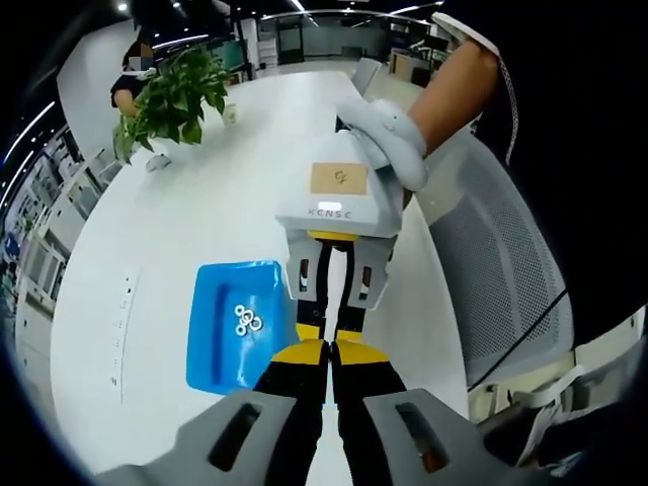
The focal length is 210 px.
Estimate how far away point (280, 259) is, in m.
0.326
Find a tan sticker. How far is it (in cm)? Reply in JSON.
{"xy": [331, 177], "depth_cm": 9.3}
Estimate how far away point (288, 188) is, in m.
0.097
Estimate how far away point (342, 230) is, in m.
0.098
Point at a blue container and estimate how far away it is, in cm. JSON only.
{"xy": [226, 361], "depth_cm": 23.3}
